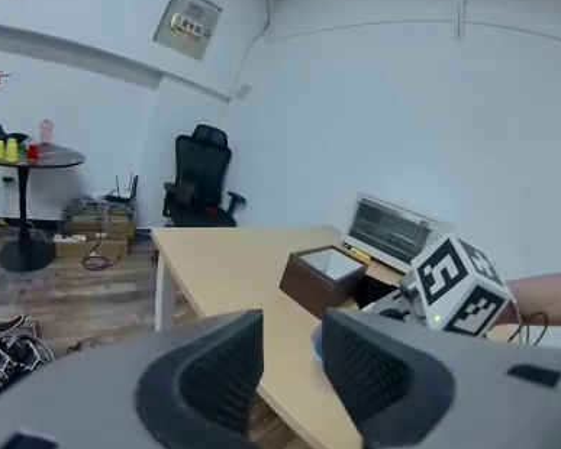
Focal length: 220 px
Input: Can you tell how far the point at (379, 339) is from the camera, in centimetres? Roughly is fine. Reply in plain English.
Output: The camera sees the point at (379, 339) at a depth of 7 cm.
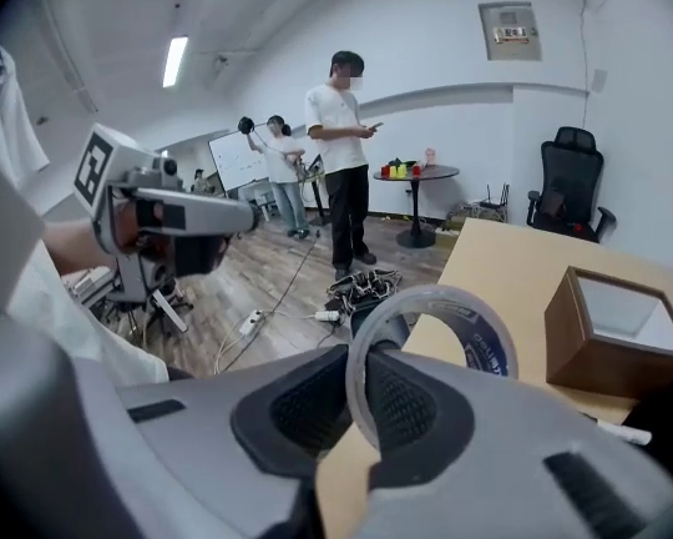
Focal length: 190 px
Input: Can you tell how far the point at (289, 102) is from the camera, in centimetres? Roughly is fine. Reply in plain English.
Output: The camera sees the point at (289, 102) at a depth of 222 cm.
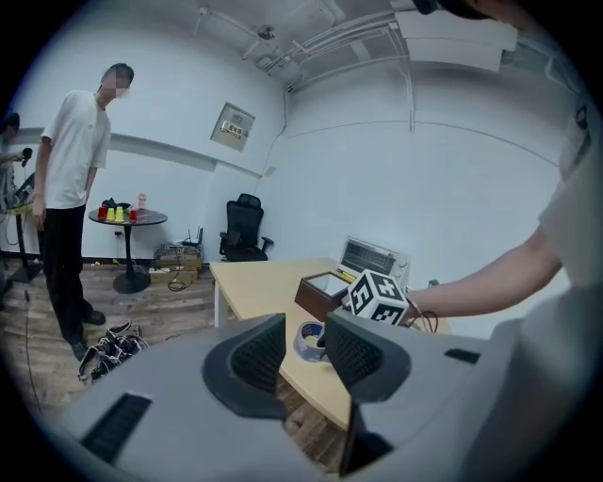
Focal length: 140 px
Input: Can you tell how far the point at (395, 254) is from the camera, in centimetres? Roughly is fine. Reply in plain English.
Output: The camera sees the point at (395, 254) at a depth of 71 cm.
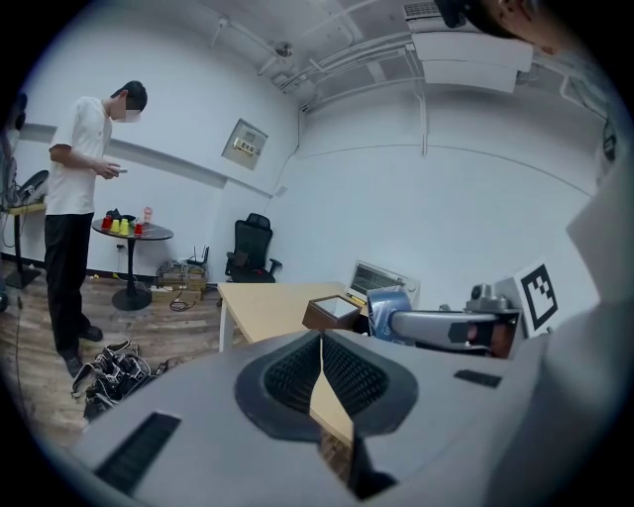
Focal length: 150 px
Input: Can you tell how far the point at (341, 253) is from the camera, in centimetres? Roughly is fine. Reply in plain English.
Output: The camera sees the point at (341, 253) at a depth of 134 cm.
